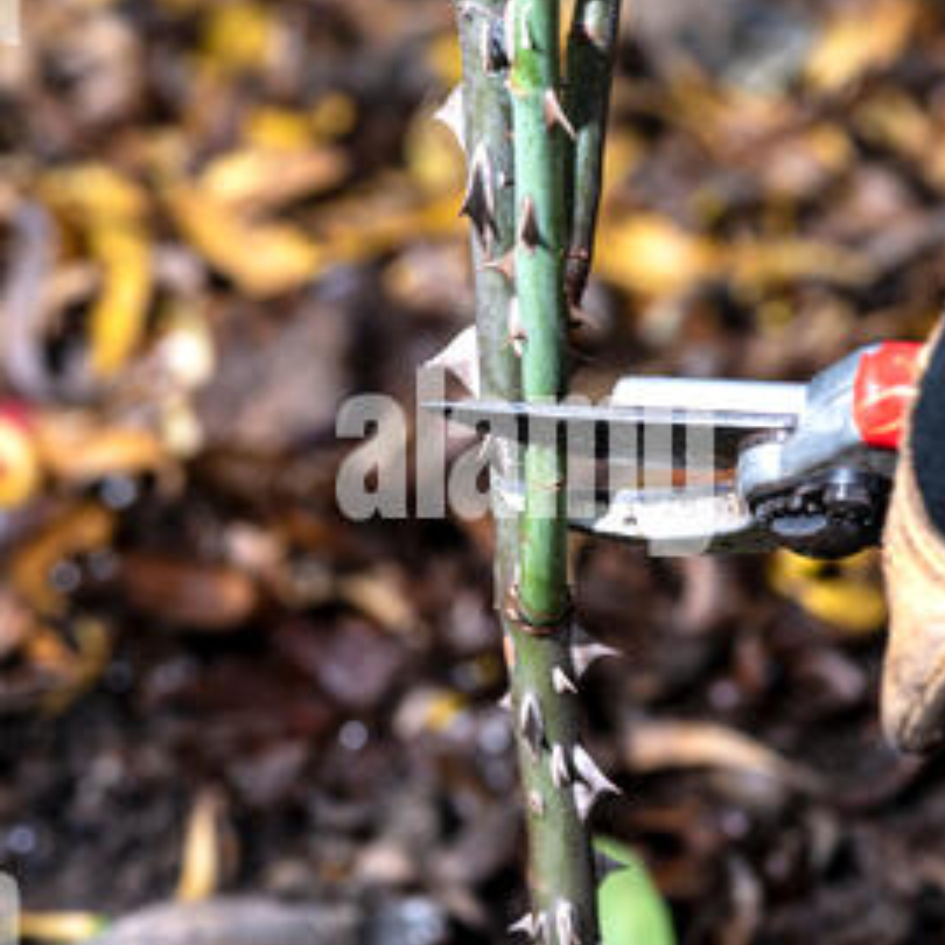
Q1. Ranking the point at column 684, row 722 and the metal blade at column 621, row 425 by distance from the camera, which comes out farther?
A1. Probably the point at column 684, row 722.

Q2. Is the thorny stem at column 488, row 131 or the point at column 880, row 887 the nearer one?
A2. The thorny stem at column 488, row 131, I think.

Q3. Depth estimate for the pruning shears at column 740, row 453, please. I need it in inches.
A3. Approximately 18 inches.

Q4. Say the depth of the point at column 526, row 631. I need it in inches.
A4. The point at column 526, row 631 sits about 18 inches away.

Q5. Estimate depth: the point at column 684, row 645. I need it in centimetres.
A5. I'd say 75 centimetres.

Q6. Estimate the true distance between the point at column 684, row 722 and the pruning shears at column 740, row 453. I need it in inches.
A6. approx 11 inches

